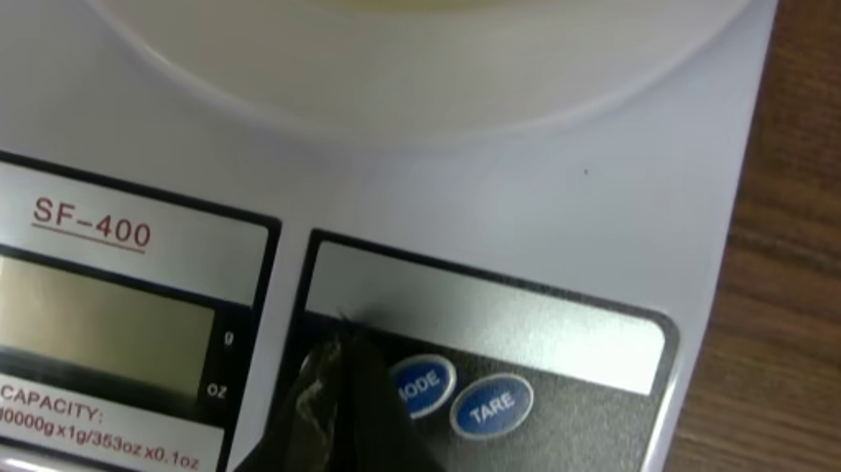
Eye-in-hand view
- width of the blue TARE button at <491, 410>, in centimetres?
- 1.1 cm
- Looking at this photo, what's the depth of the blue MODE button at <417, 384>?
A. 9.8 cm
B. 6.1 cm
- A. 9.8 cm
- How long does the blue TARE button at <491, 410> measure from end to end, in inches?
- 0.6 in
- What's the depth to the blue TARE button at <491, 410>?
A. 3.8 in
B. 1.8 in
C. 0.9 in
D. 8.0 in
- A. 3.8 in
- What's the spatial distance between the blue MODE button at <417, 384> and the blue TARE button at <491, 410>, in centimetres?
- 1.4 cm
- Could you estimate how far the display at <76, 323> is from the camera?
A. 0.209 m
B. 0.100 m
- B. 0.100 m
